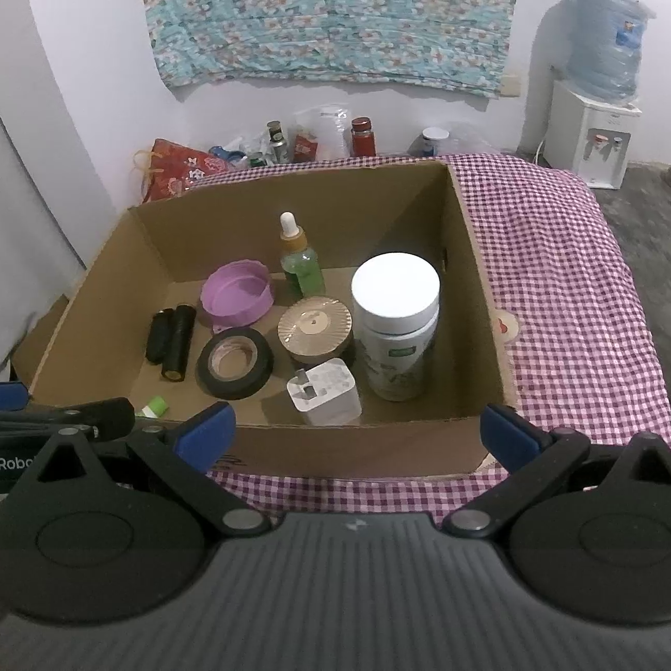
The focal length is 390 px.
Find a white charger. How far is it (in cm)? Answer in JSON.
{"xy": [324, 390], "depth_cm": 25.3}
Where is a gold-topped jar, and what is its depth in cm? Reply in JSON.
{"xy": [315, 330], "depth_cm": 30.7}
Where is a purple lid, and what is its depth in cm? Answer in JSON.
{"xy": [237, 295], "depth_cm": 39.4}
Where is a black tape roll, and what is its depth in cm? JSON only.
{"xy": [234, 362], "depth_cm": 34.3}
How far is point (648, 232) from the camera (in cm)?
108.8
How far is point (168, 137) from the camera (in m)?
1.188
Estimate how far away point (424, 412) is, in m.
0.295
